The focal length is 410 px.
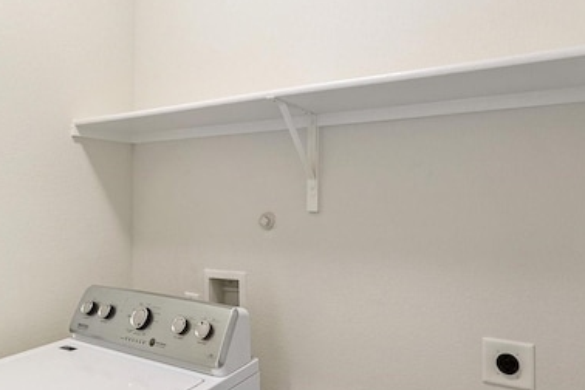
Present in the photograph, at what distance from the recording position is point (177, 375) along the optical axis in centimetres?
110

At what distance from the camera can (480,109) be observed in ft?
3.85

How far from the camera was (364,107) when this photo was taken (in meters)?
1.31

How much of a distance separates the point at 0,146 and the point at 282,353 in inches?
46.7

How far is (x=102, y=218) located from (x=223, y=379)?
0.93m

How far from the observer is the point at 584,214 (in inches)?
42.5

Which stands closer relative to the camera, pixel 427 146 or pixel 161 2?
pixel 427 146

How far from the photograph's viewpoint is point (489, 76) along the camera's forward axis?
1008 millimetres

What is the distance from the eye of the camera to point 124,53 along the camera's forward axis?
5.81ft

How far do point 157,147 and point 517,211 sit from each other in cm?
137

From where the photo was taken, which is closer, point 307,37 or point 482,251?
point 482,251

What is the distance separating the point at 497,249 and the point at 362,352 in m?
0.52

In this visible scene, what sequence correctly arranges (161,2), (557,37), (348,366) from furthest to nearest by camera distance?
(161,2) → (348,366) → (557,37)

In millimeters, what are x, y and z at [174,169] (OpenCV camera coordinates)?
(-501, -108, 1714)

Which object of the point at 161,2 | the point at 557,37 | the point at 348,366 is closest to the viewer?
the point at 557,37

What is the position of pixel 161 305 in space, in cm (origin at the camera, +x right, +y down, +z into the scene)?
(-40, 34, 125)

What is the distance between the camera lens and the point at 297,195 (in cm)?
145

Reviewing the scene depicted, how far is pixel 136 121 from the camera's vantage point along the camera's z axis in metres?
1.50

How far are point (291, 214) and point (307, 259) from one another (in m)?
0.17

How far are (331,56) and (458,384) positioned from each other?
1.09m

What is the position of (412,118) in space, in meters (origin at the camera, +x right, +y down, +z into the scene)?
(0.36, -0.23, 1.28)

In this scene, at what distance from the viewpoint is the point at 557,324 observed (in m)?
1.09
